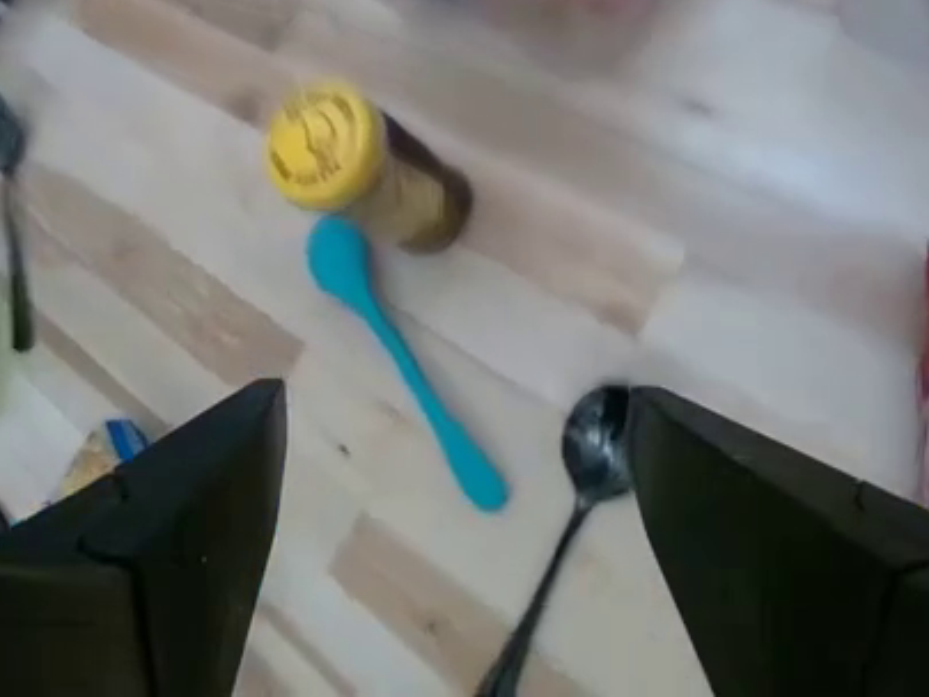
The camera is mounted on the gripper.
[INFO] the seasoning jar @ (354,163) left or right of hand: left
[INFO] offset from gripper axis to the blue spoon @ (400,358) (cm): 1 to the left and 10 down
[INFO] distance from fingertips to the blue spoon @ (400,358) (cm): 26
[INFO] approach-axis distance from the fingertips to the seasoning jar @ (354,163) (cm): 18
